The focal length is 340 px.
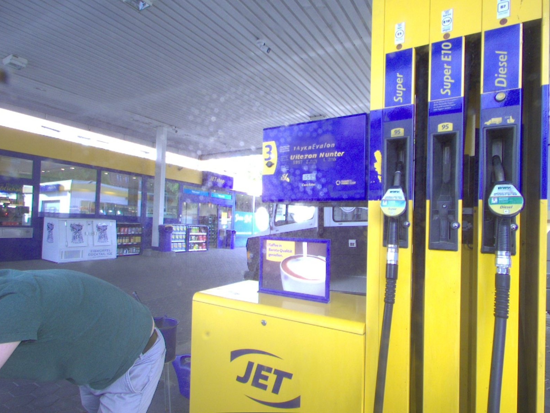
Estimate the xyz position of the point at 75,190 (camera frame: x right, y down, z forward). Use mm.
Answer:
(-9028, -701, 14758)

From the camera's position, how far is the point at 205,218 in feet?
62.3

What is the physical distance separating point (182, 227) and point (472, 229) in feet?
43.5

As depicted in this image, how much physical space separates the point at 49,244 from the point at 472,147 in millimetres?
10767

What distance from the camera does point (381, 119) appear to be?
119 cm

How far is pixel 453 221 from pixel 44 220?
439 inches

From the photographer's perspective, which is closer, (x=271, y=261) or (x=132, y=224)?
(x=271, y=261)

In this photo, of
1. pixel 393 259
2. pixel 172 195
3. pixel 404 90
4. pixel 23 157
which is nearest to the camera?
pixel 404 90

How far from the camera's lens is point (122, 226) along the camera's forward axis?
11239 mm

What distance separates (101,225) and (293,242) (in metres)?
7.16

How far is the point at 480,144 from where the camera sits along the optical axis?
1.11m

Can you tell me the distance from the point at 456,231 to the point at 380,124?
0.51 m

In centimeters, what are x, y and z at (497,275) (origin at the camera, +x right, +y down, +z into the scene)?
(278, 84, 439)

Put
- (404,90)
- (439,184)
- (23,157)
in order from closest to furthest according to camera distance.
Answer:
1. (404,90)
2. (439,184)
3. (23,157)

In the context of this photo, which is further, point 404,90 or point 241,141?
point 241,141

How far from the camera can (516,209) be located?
1098 mm

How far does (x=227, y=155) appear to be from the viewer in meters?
16.7

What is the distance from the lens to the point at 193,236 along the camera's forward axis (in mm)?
14317

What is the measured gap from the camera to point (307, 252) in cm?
561

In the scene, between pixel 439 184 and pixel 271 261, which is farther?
pixel 271 261

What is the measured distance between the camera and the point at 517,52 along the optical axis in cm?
106

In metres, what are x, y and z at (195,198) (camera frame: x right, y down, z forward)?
(-3.58, -0.34, 14.99)

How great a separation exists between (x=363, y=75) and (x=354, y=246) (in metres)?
4.43
